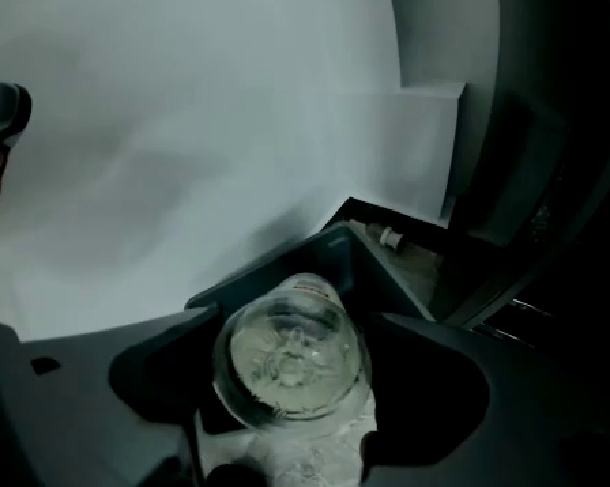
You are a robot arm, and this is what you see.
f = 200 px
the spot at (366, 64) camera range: 280 millimetres.
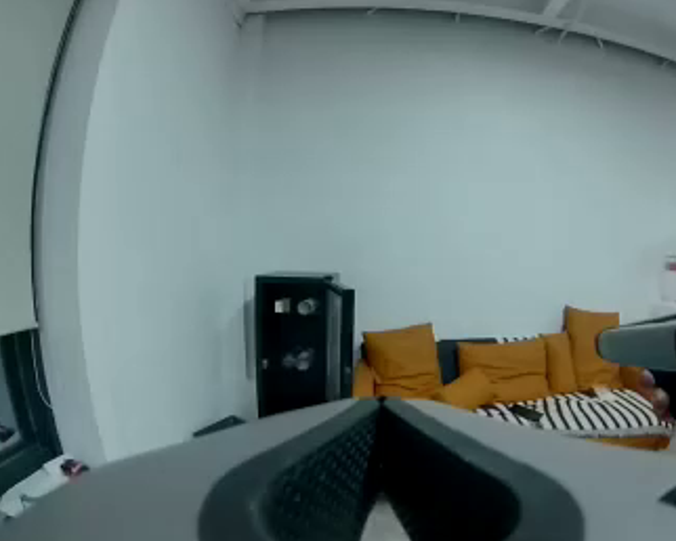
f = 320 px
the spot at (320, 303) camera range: 1551 millimetres.
